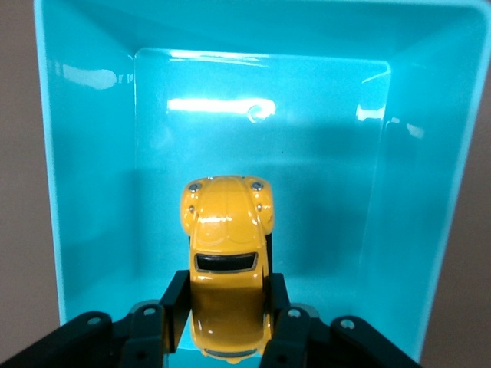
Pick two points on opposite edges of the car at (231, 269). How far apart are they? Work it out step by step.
Physical span ≈ 3.9 cm
Edges: (189, 269), (271, 269)
Span in the image = 271 - 189 = 82 px
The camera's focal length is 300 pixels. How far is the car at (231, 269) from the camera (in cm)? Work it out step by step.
Distance = focal length × physical span / span in the image = 300 × 3.9 / 82 = 14.3 cm
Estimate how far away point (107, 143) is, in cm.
23.2
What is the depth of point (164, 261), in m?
0.296
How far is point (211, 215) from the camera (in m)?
0.140
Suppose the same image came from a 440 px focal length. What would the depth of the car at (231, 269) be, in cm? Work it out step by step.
Distance = focal length × physical span / span in the image = 440 × 3.9 / 82 = 20.9 cm
